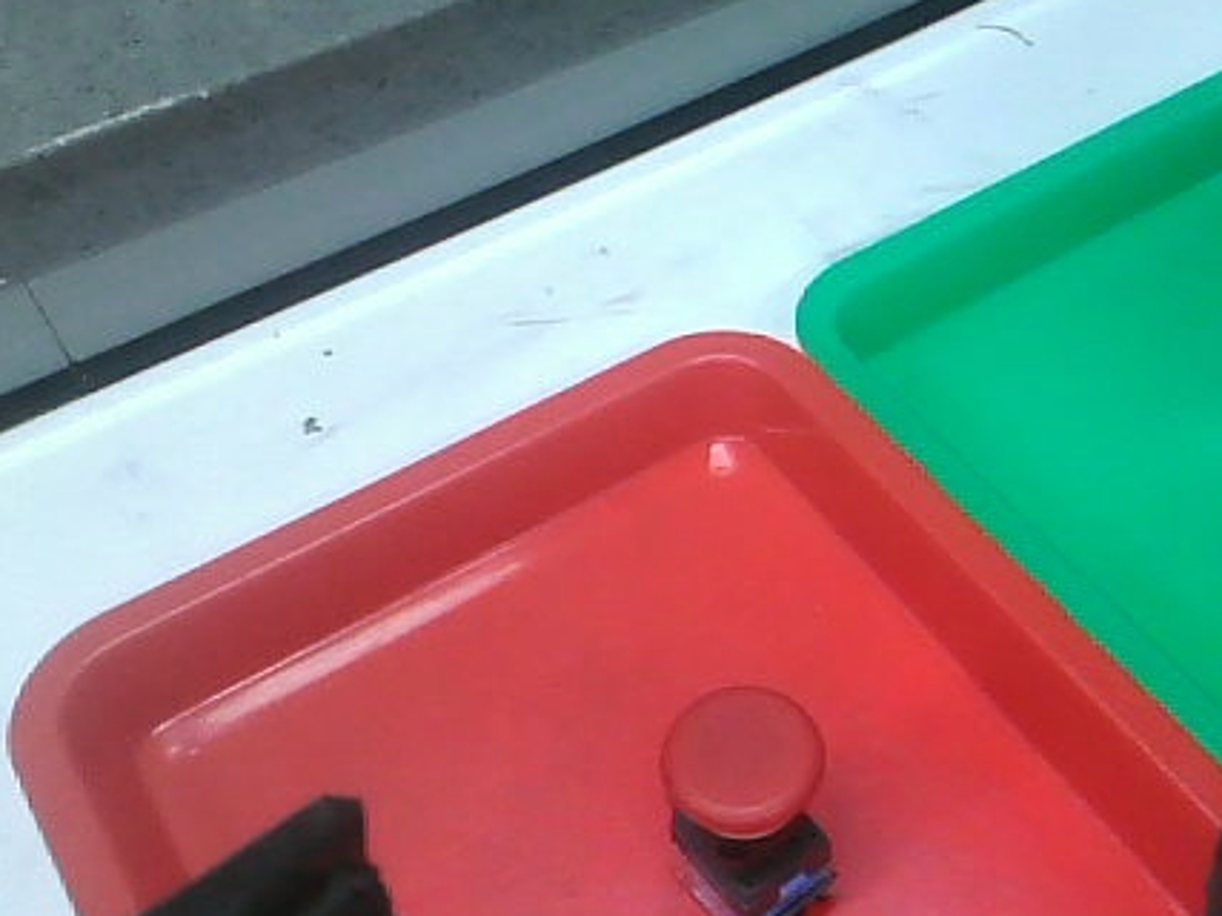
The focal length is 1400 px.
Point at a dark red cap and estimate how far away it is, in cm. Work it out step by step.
Pixel: (745, 751)
Opposite edges: (662, 762), (822, 762)
Size in the image = 822 - 662 = 160 px
Real size ≈ 3.6 cm
Distance = focal length × real size / size in the image = 1400 × 3.6 / 160 = 31.5 cm
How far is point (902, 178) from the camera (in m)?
0.571
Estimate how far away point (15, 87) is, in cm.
45.0
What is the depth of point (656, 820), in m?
0.396
